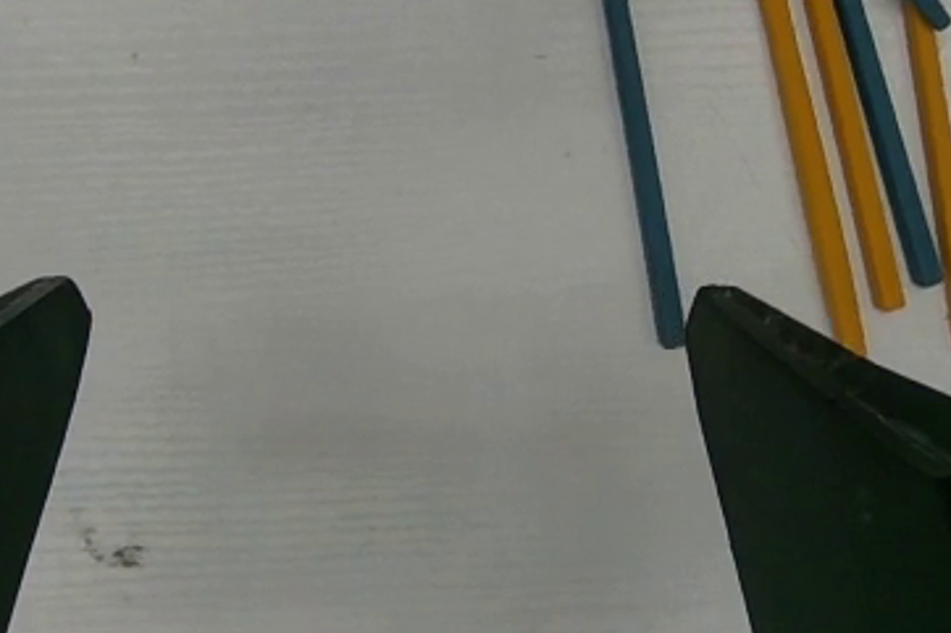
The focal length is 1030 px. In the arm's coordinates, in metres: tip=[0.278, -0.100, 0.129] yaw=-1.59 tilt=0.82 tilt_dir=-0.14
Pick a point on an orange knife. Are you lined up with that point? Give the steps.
Orange knife: at (776, 38)
Spot straight below the gripper: (345, 220)
Error right in the image ~ 0.113 m
Error up in the image ~ 0.047 m
Image right, in the arm's axes = (cos(yaw), sin(yaw)) = (cos(-1.59), sin(-1.59)) = (-0.019, -1.000)
Image up, in the arm's axes = (-sin(yaw), cos(yaw)) = (1.000, -0.019)
Move = error right * image right + error up * image up = 0.113 * (-0.019, -1.000) + 0.047 * (1.000, -0.019) = (0.045, -0.114) m
Goal = tip + move = (0.278, -0.100) + (0.045, -0.114) = (0.323, -0.214) m
Distance to move = sqrt(0.045**2 + (-0.114)**2) = 0.123 m
Lined up (within 0.02 m)? 0.123 >= 0.02, so no
